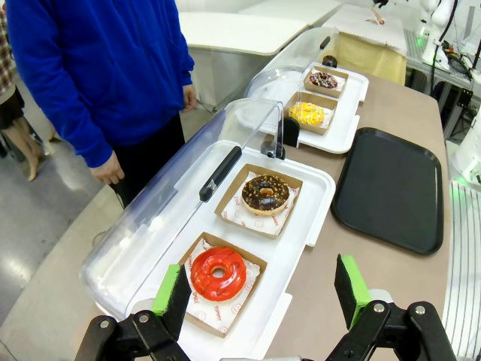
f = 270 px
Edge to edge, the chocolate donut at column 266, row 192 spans 9.1 cm.
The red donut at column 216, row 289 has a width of 8.8 cm.
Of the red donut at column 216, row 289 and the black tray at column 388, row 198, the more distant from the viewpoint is the black tray.
